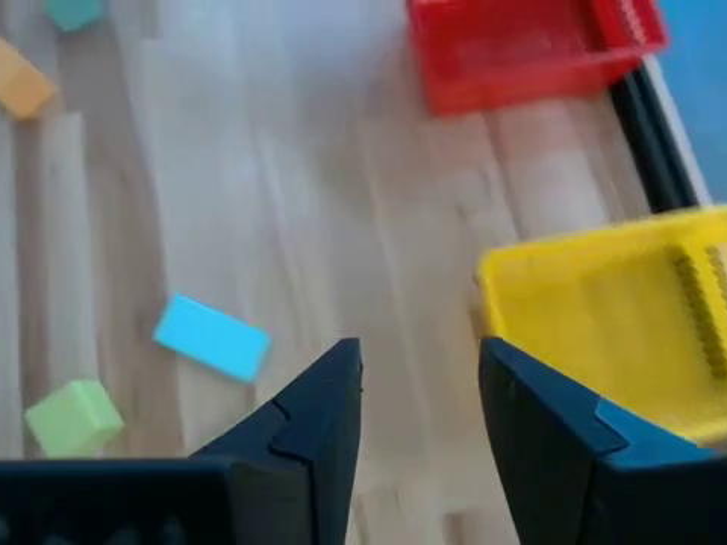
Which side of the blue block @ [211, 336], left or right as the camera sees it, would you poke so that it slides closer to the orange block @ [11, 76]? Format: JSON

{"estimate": "right"}

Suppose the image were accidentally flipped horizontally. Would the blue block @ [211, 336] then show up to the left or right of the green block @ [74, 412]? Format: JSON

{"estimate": "left"}

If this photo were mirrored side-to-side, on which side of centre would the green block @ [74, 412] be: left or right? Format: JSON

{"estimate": "right"}

